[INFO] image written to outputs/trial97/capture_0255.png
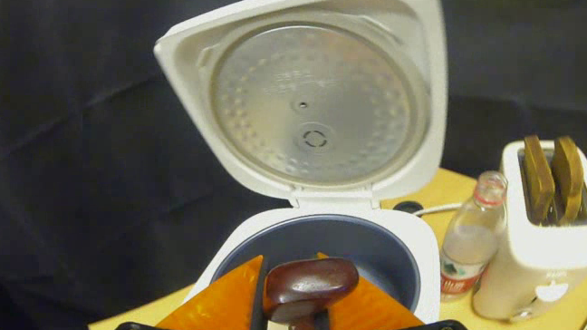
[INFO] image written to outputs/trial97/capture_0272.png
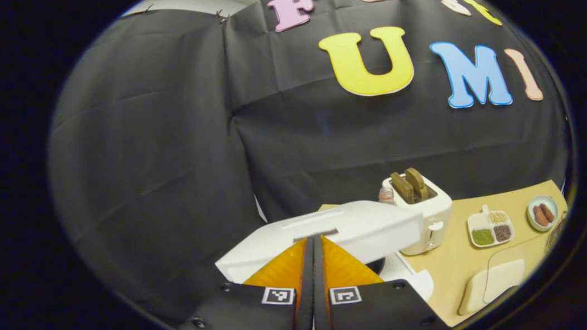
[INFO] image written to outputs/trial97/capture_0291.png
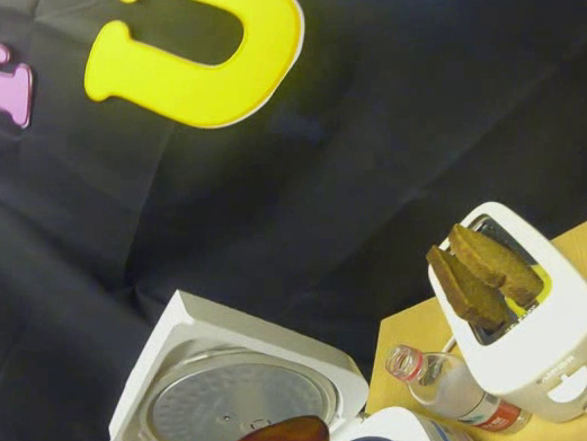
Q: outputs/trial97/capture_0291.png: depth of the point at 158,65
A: 47.0 centimetres.
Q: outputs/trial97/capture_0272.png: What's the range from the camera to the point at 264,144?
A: 93.3 centimetres.
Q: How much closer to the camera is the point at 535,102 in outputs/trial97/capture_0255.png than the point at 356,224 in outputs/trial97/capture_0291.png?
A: 23.9 centimetres.
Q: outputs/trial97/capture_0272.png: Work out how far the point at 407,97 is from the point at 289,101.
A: 51.9 centimetres.
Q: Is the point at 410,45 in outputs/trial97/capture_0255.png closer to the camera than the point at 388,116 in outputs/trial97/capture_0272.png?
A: Yes.
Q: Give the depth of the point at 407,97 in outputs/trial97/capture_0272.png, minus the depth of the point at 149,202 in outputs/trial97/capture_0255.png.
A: -17.9 centimetres.
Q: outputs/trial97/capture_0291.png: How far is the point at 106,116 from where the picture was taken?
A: 55.3 centimetres.
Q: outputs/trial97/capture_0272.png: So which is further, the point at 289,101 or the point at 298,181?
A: The point at 298,181.
